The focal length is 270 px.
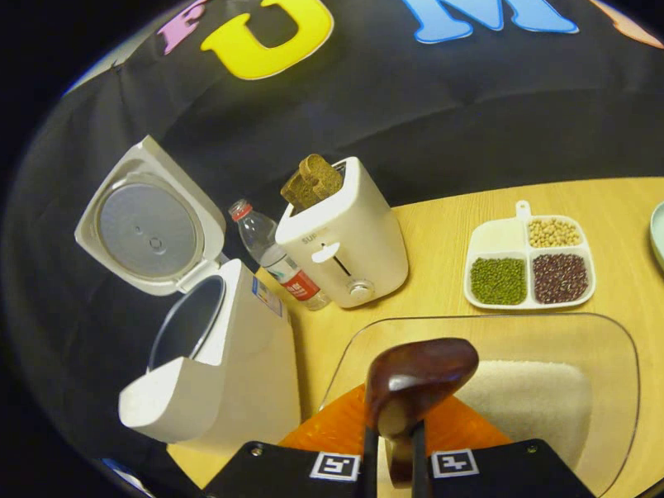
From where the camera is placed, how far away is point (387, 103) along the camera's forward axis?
0.435m

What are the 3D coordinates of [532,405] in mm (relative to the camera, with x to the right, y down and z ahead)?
(163, 152, 139)

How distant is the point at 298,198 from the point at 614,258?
41.0 centimetres

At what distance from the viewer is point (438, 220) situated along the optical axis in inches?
17.23

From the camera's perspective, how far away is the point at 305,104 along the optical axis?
48.6 cm

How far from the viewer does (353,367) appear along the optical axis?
30.4 centimetres

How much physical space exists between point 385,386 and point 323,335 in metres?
0.332

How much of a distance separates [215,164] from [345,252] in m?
0.575

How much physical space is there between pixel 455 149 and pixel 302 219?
35.5 centimetres

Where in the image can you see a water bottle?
(275, 258)

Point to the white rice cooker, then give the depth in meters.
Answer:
(217, 366), 0.209 meters

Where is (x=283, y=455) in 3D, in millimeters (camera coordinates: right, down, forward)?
(-22, 76, 62)

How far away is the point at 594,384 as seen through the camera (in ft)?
0.368

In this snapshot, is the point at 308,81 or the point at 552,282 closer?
the point at 552,282

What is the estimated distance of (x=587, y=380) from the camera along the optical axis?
0.392 ft

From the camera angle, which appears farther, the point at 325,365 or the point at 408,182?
the point at 408,182

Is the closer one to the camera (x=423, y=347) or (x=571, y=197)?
(x=423, y=347)

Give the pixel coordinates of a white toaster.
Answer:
(345, 239)

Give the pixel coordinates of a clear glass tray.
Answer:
[626, 358]

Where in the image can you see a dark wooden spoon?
(419,378)

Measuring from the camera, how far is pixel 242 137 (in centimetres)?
59.0

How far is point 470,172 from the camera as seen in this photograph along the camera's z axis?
18.49 inches
